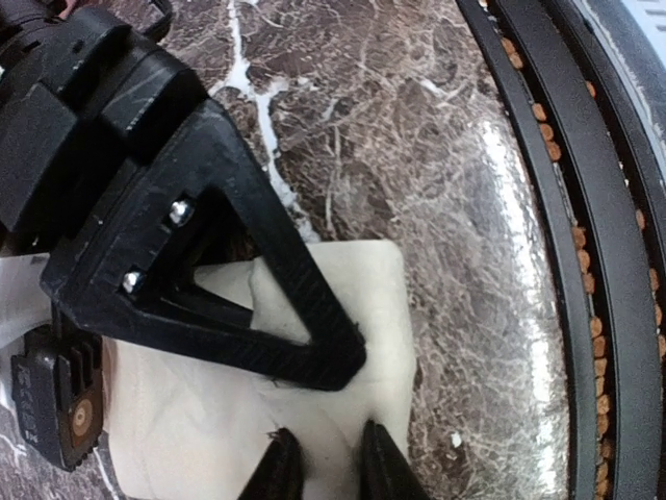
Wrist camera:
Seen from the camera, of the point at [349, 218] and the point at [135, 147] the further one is the point at [349, 218].
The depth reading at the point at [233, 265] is 11 cm.
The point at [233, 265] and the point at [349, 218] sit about 4 cm from each other.
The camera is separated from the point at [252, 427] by 11 cm.
